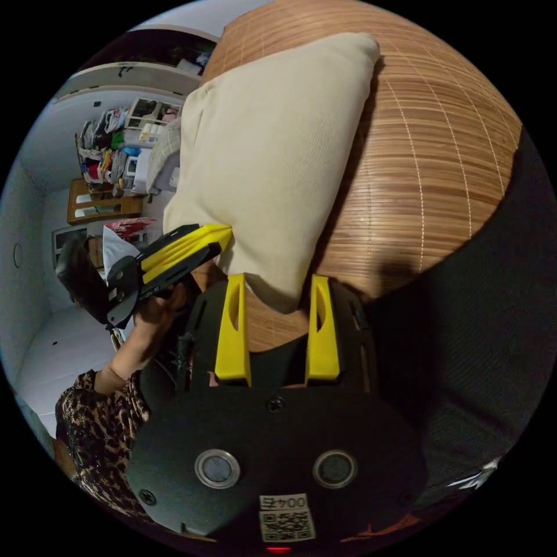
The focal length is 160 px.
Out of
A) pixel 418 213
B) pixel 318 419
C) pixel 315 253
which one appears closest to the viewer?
pixel 318 419

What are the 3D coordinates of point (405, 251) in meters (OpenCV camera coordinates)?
(0.118, -0.030, 0.123)

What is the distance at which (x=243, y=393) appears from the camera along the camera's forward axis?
4.8 cm

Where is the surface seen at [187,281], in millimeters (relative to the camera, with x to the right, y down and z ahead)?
(-216, -3, 344)

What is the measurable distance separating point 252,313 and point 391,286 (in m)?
0.208

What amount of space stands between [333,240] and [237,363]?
0.480ft

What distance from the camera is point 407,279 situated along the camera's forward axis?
128 mm

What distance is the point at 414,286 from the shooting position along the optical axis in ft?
0.404

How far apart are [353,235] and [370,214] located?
2.7cm

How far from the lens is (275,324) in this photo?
0.244 meters

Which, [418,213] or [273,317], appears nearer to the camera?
[418,213]

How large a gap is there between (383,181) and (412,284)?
0.102 meters

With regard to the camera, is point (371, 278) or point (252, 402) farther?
point (371, 278)

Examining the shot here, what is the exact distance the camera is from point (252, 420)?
4.0cm

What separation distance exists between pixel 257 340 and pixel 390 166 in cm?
31.4

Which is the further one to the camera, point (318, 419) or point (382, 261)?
point (382, 261)

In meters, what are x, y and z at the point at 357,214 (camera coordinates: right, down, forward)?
(0.077, -0.068, 0.140)

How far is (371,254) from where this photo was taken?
14.3 cm

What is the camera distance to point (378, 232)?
13.4 cm

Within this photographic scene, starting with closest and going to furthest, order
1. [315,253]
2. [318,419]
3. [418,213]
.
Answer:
[318,419] → [418,213] → [315,253]

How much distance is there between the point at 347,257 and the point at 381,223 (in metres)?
0.049

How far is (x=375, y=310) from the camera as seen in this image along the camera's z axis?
15.0 cm

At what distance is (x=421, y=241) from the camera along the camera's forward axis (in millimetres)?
112
